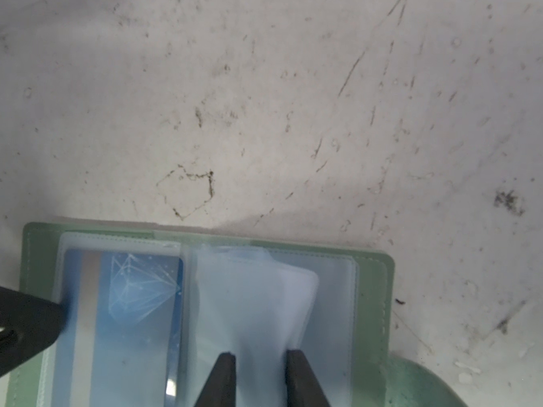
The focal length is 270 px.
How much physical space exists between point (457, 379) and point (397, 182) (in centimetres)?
8.2

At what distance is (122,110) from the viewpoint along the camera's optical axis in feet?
0.387

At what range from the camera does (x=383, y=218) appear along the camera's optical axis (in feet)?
0.389

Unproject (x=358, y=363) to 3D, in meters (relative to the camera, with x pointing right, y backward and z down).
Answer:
(0.037, -0.116, 0.064)

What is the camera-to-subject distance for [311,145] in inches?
4.67

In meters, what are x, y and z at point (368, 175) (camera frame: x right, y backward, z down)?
(0.041, -0.119, -0.011)

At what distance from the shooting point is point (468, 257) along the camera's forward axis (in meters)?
0.119

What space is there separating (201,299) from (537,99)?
0.160 meters

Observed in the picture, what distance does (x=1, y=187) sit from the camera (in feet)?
0.384

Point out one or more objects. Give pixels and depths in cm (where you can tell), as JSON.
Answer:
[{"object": "loose clear sleeves", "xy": [252, 294]}, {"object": "blue credit card", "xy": [135, 303], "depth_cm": 11.4}]

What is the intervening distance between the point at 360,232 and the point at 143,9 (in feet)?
0.429

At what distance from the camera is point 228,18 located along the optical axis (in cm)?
11.9

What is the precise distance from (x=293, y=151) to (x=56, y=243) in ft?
0.370

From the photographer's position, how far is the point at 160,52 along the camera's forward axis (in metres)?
0.118

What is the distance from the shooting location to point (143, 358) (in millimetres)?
113
